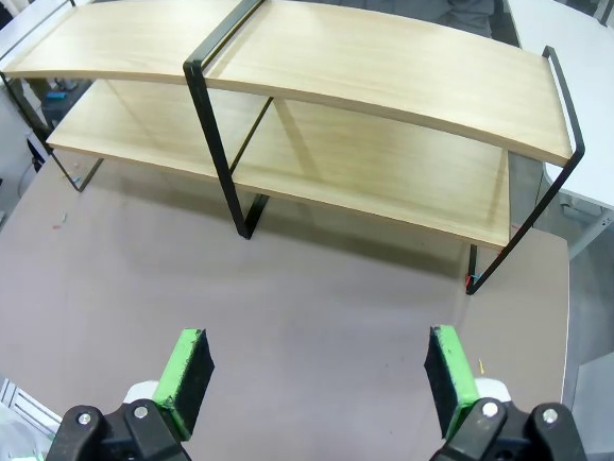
I want to know how far point (369,22) is from the camera. Give it in metres. 0.426 m
I want to know how far point (60,134) is from the camera. Give it in metres. 0.611 m
I want to know how far point (40,305) is from the camera. Give it in metres. 0.610 m
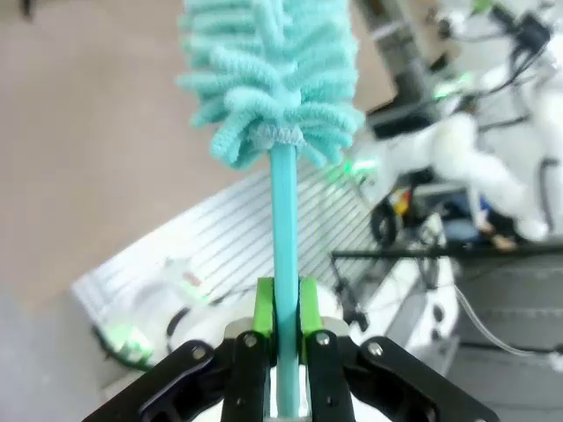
I want to know how far point (427,312) is from the camera. Give it in metres. 1.121 m
I want to know how far point (341,370) is from the camera. Give it in metres. 0.092 m
I want to know how far point (452,37) is from the camera. Give it in metres. 2.055 m
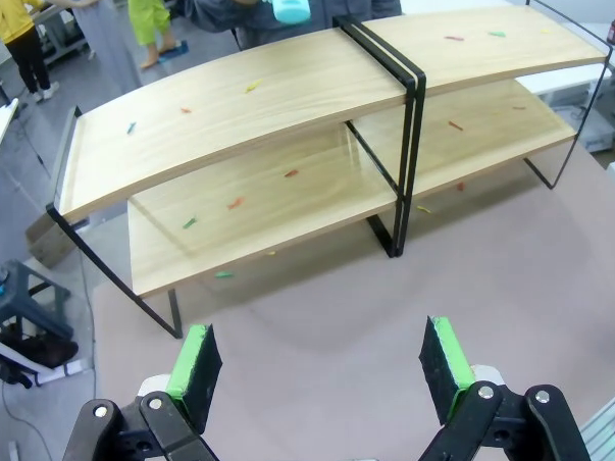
I want to know how far point (204,85) is from the camera. Give it in metres. 0.421 m
I want to know how far point (549,273) is from the camera. Give it in metres. 0.579 m
I want to know how far point (376,442) is from the camera. Give it in metres. 0.472 m
